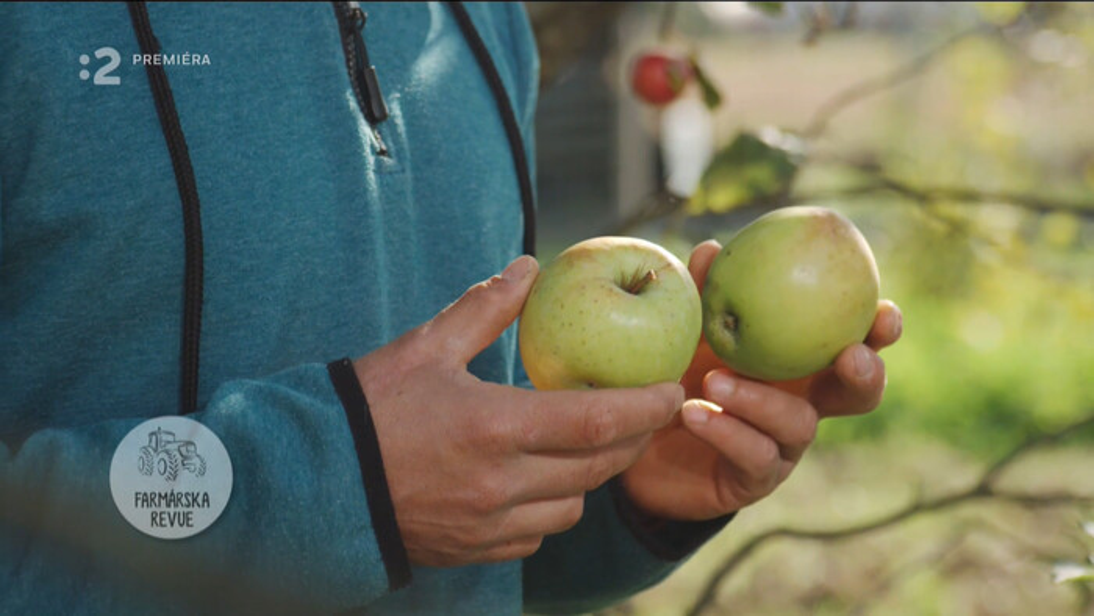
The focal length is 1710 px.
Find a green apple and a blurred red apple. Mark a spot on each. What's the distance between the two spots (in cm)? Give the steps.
Green apple: pixel (610, 318), depth ≈ 72.8 cm
Blurred red apple: pixel (660, 77), depth ≈ 131.0 cm
Offset in the image plane ≈ 19.0 cm
Depth offset = 131.0 - 72.8 = 58.2 cm
Total distance = √(offset in the image plane² + depth offset²) = √(19.0² + 58.2²) = 61.2 cm
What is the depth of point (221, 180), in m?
0.742
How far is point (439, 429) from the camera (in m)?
0.669
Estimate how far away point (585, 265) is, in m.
0.747
